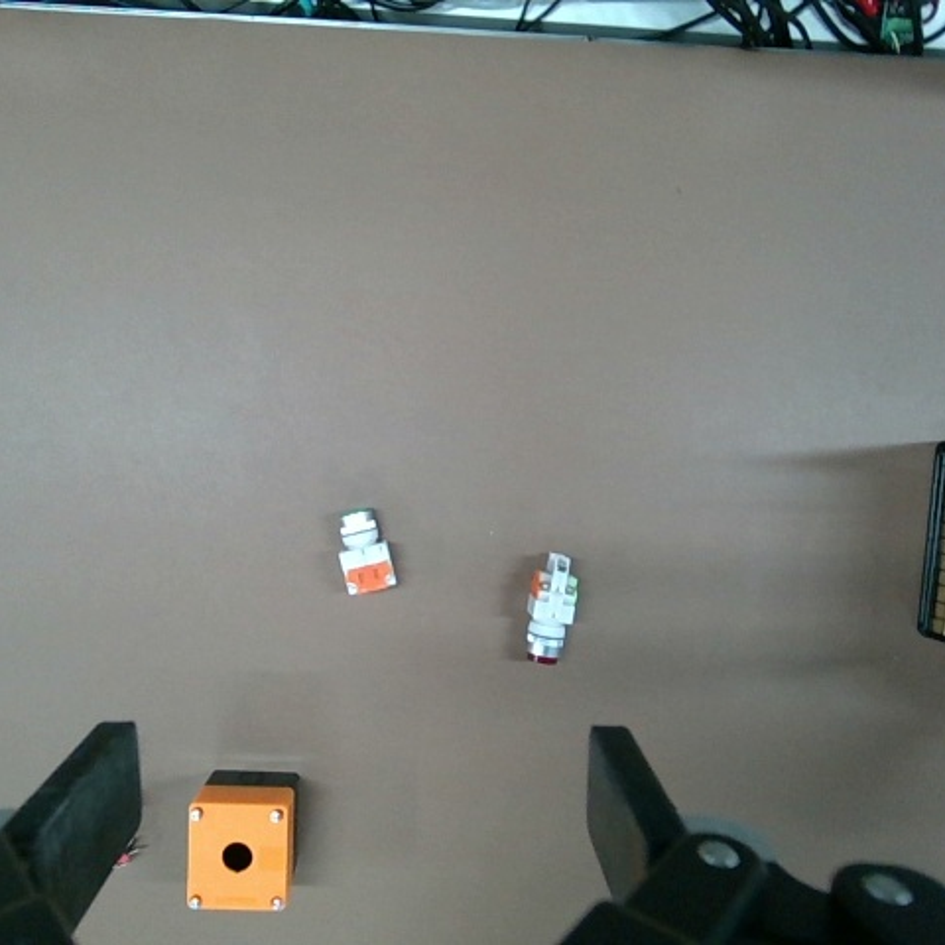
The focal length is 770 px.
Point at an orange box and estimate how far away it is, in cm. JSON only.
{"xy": [241, 818], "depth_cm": 54.6}
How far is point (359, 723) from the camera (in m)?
0.608
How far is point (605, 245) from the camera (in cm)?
60.8
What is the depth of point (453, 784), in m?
0.610
